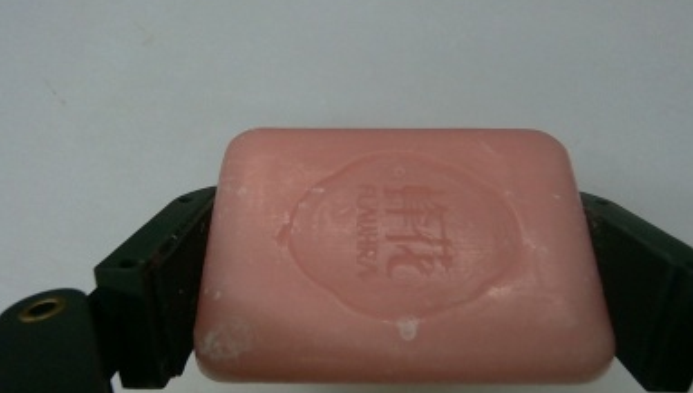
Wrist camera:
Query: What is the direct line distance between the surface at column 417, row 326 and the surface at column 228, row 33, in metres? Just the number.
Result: 0.260
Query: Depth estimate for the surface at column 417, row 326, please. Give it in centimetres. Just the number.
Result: 6.8
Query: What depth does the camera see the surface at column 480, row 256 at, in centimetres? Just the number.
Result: 7.3
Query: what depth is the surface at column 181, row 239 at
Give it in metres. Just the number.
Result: 0.075
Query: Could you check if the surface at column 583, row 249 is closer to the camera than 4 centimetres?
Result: No
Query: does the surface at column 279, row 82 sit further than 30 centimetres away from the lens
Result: No
